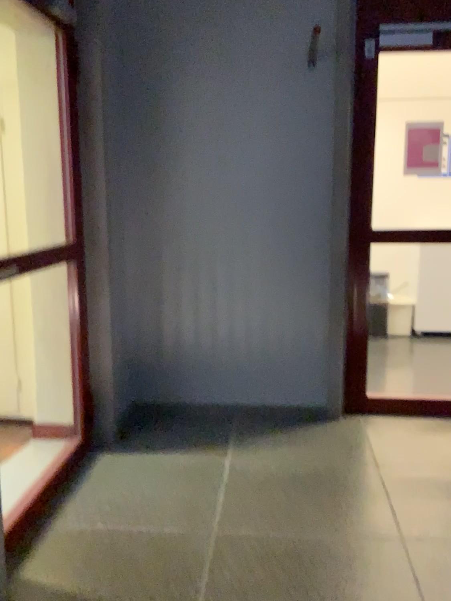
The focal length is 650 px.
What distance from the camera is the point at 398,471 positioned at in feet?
10.0

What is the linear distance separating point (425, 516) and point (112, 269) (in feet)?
7.06

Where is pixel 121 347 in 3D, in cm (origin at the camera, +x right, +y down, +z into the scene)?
(-63, 29, 390)

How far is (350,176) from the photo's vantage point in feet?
12.0

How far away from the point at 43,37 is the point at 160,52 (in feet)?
2.24

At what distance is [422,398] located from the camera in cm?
398

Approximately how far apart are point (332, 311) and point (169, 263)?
985mm

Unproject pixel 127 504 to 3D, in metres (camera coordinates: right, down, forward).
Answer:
(-0.41, 0.86, 2.72)

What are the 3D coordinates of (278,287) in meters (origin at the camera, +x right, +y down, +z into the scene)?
(0.30, -0.07, 3.73)

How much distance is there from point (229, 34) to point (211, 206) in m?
0.93

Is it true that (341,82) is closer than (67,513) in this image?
No

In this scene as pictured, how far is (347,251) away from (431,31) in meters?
1.26

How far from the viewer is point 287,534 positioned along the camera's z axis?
250cm

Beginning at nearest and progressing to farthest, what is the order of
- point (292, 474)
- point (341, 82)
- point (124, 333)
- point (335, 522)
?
1. point (335, 522)
2. point (292, 474)
3. point (341, 82)
4. point (124, 333)

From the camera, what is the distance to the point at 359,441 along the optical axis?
3.42m

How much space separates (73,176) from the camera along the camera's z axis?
317cm

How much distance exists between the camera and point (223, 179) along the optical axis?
3657mm

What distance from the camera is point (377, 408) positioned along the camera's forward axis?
3871 mm

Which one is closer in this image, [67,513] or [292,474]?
[67,513]

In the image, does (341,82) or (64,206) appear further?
(341,82)

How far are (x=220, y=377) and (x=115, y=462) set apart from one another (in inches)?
37.1

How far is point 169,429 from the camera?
3.59m

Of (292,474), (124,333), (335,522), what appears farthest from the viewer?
(124,333)
